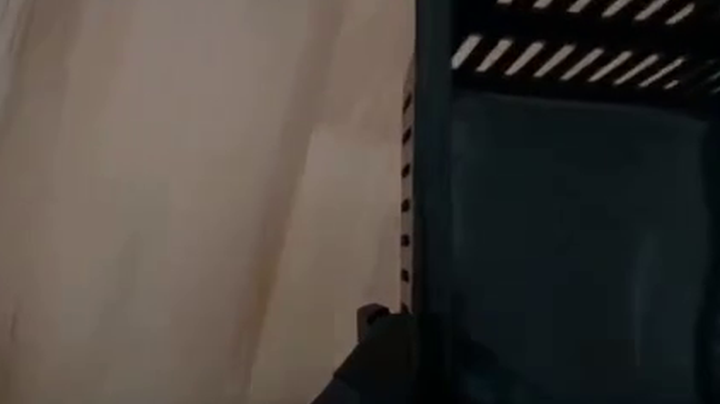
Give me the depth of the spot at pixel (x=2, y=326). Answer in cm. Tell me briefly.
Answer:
23.6 centimeters, roughly.
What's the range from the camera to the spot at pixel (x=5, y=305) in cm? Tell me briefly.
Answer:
Depth: 23.7 centimeters.
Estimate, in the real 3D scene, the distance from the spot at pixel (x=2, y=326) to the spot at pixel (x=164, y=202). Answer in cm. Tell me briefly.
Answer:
Approximately 8.7 centimeters.
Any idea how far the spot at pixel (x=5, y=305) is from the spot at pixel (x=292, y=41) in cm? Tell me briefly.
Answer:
I get 17.9 centimeters.
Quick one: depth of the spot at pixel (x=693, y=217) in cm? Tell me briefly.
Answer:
Roughly 25.1 centimeters from the viewpoint.
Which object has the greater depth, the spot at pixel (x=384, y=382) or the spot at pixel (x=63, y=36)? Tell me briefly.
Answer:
That's the spot at pixel (x=63, y=36).
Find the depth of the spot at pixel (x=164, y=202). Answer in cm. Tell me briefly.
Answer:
Around 25.8 centimeters.
